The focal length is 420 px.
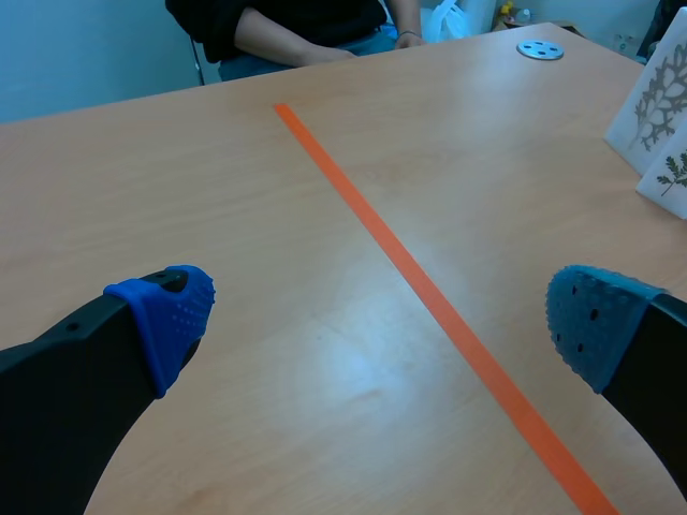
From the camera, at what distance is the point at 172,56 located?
1.03 meters

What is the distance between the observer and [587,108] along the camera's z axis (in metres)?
0.55

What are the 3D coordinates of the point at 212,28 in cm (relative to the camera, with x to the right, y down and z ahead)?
(-26.1, -46.1, 80.9)

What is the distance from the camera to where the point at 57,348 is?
0.221 feet

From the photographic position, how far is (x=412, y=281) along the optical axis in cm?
35.6

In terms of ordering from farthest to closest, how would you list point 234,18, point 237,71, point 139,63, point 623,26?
point 623,26 > point 139,63 > point 237,71 > point 234,18

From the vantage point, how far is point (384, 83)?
572 millimetres

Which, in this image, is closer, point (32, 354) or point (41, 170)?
point (32, 354)

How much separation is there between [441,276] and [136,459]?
259mm

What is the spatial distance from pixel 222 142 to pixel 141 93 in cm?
72.0

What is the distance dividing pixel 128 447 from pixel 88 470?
0.22 metres

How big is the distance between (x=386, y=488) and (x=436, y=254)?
0.647 ft

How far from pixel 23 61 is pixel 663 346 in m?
1.10

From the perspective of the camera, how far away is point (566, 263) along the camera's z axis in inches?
14.73

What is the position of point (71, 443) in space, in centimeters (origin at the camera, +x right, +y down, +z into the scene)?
(-4.6, 3.0, 7.0)

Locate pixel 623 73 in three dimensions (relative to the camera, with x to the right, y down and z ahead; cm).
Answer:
(40.3, -28.2, 61.0)

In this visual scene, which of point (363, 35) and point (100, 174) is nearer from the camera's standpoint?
point (100, 174)

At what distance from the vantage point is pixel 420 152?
0.47 meters

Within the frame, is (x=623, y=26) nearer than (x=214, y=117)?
No

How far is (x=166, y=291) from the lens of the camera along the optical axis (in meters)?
0.09

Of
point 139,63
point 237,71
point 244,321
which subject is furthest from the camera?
point 139,63

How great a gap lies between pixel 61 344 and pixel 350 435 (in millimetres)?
232

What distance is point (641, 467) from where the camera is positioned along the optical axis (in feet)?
0.87
